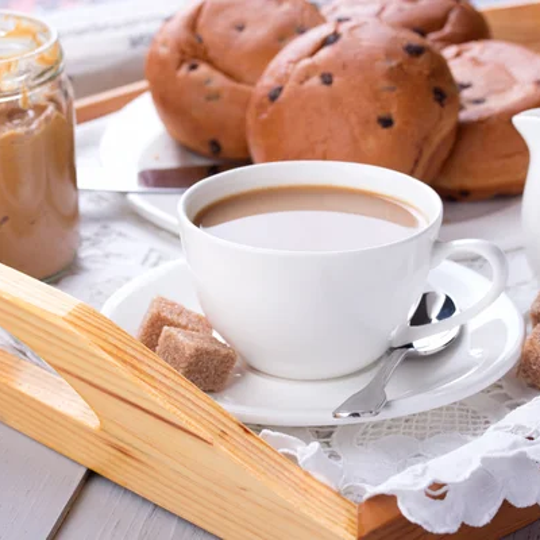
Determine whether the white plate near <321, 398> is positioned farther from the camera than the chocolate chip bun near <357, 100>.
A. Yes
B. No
B. No
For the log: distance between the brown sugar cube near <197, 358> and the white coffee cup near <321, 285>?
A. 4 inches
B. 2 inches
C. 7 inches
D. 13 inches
B. 2 inches
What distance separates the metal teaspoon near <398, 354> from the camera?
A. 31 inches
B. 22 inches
B. 22 inches
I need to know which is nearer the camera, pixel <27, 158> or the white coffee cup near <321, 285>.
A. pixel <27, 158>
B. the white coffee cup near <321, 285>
B. the white coffee cup near <321, 285>
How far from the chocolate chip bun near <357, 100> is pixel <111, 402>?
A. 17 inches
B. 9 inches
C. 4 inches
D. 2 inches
B. 9 inches
